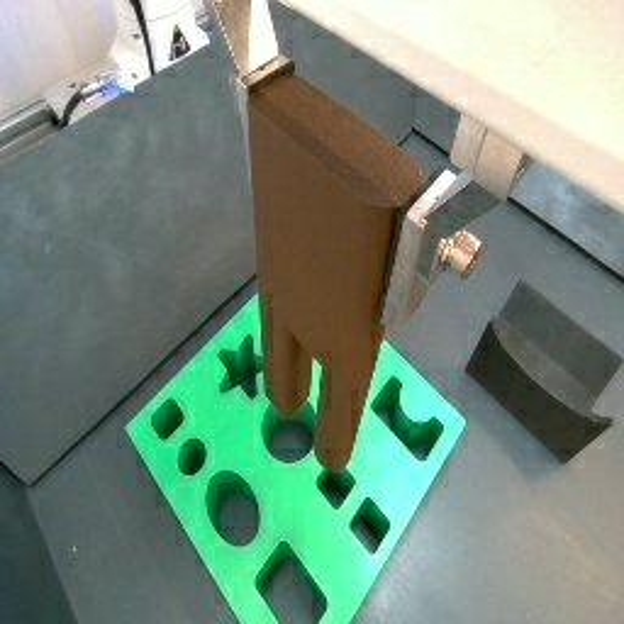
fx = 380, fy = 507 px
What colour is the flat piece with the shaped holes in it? It is bright green.
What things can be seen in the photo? Gripper, two-pronged block, board with shaped holes, block with a curved cut-out, panels, part of a white machine
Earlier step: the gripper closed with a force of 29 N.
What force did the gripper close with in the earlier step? It closed with a force of 29 N.
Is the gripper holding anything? Yes, it is holding a brown block with two prongs pointing down.
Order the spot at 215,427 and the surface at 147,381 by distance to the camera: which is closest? spot at 215,427
